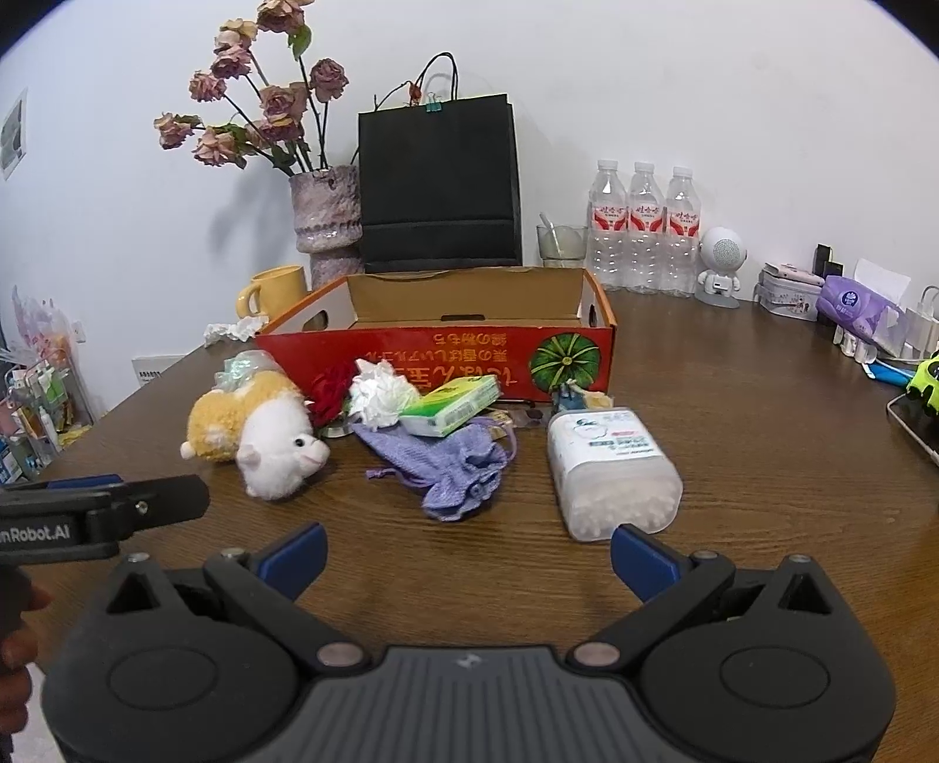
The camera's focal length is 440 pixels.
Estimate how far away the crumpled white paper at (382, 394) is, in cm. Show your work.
Physical span ≈ 5.2 cm
Edges: (349, 387), (414, 402)
Apparent span = √((414 - 349)² + (402 - 387)²) = 67 px
Depth = focal length · physical span / apparent span = 440 · 5.2 / 67 = 34.1 cm
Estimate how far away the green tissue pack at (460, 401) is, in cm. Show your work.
Physical span ≈ 7.8 cm
Edges: (408, 431), (498, 380)
Apparent span = √((498 - 408)² + (431 - 380)²) = 103 px
Depth = focal length · physical span / apparent span = 440 · 7.8 / 103 = 33.3 cm
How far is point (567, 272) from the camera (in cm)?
52.0
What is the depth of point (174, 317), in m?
0.987
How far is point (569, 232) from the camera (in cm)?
65.7
